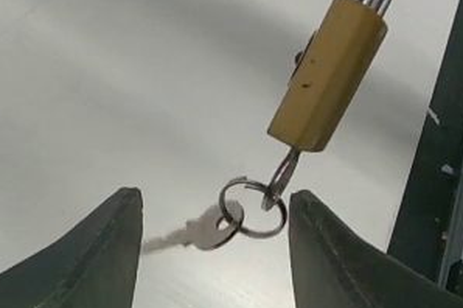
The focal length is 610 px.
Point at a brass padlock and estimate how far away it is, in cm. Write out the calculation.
Pixel: (333, 67)
Edges: (290, 145), (365, 5)
Size in the image = sqrt((365 - 290)^2 + (145 - 5)^2) = 159 px
Real size ≈ 3.1 cm
Distance from the camera = focal length * real size / size in the image = 610 * 3.1 / 159 = 11.9 cm
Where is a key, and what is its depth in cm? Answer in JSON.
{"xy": [208, 231], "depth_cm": 29.8}
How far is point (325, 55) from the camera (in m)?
0.12
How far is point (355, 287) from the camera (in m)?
0.09
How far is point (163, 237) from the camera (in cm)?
28.7
